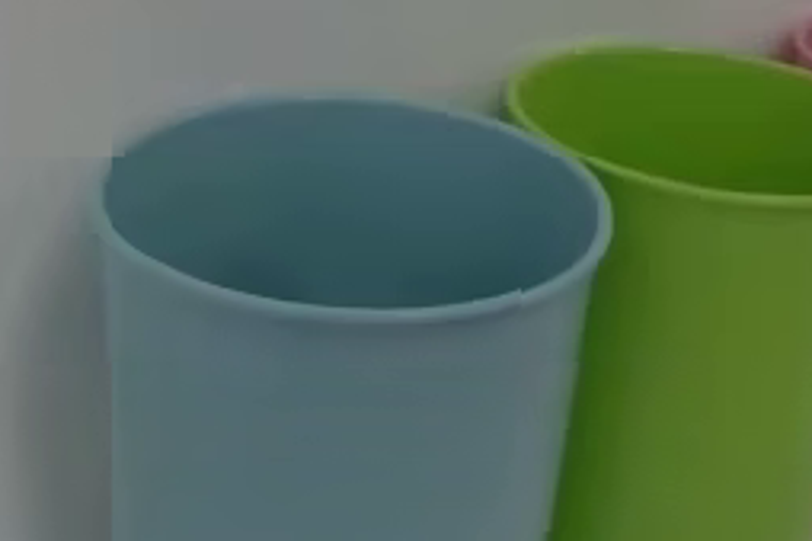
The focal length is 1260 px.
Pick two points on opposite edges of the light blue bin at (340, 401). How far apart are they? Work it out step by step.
Physical size ≈ 14.2 cm
Edges: (116, 483), (554, 483)
Size in pixels = 554 - 116 = 438 px
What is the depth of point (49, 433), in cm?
47.1
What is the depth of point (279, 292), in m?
0.49
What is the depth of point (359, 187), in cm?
48.1
